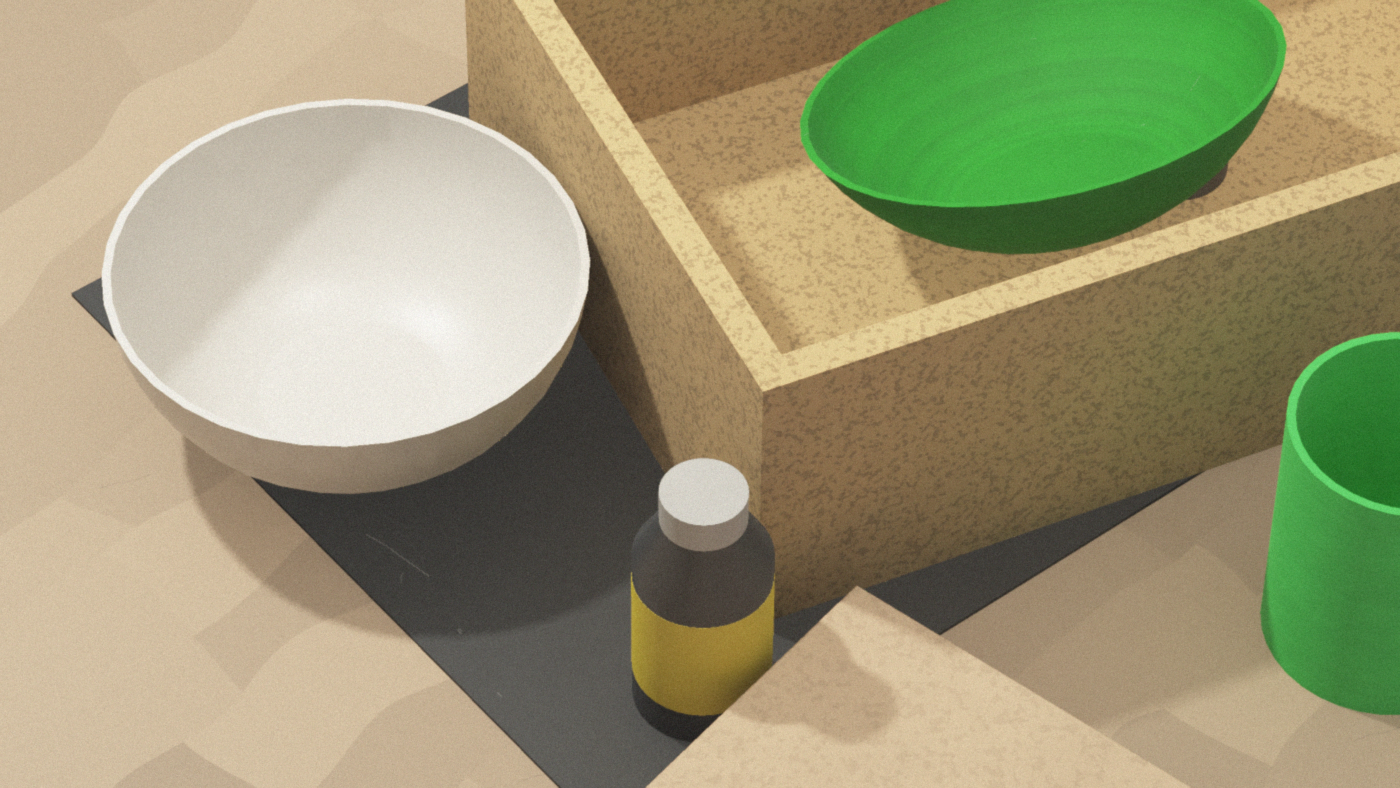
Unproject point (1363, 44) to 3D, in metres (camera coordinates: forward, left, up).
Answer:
(1.980, -0.260, 0.137)

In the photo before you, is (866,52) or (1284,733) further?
(866,52)

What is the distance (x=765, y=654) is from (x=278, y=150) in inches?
11.30

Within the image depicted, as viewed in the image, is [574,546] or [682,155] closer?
[574,546]

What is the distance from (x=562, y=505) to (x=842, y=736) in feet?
0.552

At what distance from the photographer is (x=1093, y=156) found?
189.3cm

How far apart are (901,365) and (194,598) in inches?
10.64

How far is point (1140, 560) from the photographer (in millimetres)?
1802

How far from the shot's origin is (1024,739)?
5.580 ft

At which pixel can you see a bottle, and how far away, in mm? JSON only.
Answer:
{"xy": [700, 600], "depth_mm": 1689}

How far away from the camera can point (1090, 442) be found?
178.8cm

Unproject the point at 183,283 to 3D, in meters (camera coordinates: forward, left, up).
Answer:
(1.851, 0.189, 0.040)

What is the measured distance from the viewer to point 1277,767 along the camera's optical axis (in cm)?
173.8

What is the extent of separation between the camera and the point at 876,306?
1.881 metres

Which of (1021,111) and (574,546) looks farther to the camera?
(1021,111)

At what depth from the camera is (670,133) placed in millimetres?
1944

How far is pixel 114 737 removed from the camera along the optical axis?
68.65 inches

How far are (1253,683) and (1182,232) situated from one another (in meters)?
0.160
